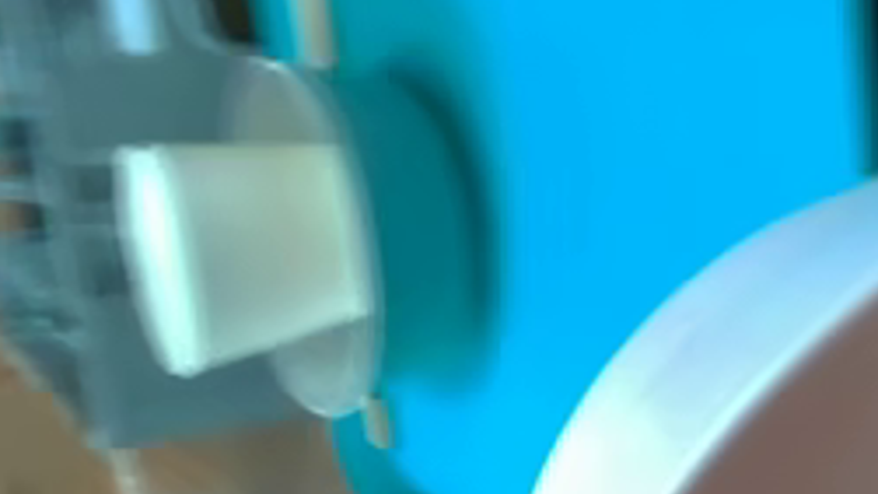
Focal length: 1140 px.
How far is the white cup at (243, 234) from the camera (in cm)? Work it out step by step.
Real size ≈ 6.7 cm
Edge pixels: (234, 146), (257, 352)
Apparent size = √((257 − 234)² + (352 − 146)²) = 207 px
Depth = focal length × real size / apparent size = 1140 × 6.7 / 207 = 36.9 cm
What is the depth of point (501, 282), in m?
0.37
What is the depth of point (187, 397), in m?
0.51
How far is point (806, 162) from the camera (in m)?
0.24
